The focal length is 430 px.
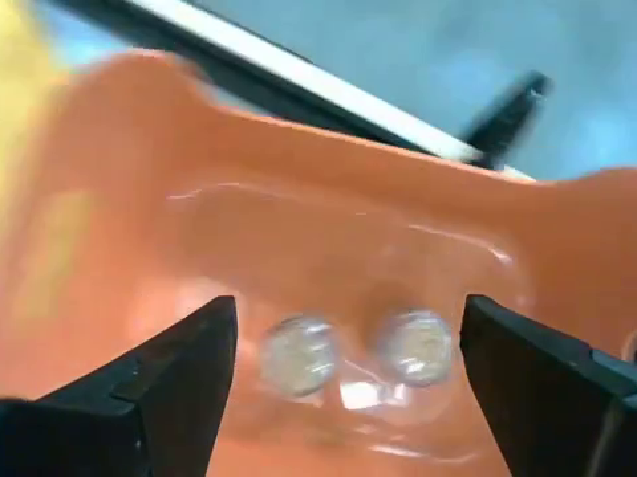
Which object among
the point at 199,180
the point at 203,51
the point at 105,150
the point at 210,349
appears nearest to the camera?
the point at 210,349

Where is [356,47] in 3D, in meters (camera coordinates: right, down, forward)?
(0.027, -0.137, 0.308)

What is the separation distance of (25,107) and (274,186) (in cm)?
14.8

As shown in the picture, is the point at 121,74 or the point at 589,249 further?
the point at 589,249

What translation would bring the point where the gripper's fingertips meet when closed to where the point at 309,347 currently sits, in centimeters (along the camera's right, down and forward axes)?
(-1.4, 4.2, 12.8)

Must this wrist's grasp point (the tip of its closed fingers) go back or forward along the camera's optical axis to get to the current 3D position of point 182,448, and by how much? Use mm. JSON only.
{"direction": "back", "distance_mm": 37}

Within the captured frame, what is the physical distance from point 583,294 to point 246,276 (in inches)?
7.33

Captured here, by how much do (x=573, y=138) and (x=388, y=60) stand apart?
5.57 inches

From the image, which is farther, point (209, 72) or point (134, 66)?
point (209, 72)

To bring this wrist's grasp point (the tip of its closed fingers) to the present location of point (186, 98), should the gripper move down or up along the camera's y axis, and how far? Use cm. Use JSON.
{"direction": "up", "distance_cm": 8.3}

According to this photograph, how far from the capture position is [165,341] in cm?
7.8

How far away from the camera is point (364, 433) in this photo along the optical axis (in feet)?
0.82

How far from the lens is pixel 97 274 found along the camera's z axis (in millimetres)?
224

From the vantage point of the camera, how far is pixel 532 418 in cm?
7.6

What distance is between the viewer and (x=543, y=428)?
7.3 centimetres

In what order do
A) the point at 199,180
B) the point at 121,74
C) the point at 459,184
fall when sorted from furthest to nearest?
the point at 199,180 > the point at 459,184 > the point at 121,74

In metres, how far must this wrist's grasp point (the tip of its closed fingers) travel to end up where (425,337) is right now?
0.12

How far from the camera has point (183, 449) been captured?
0.239ft

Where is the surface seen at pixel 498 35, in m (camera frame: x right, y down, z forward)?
(0.130, -0.148, 0.312)

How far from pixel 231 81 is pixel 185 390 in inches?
10.12

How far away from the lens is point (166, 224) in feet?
0.84

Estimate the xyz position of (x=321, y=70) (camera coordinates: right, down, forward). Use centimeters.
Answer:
(0.2, -11.3, 28.9)

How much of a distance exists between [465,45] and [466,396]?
241 mm

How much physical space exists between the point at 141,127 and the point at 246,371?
14.8cm

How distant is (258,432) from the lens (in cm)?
23.9

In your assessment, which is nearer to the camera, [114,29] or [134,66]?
[134,66]

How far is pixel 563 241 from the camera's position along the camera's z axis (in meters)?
0.22
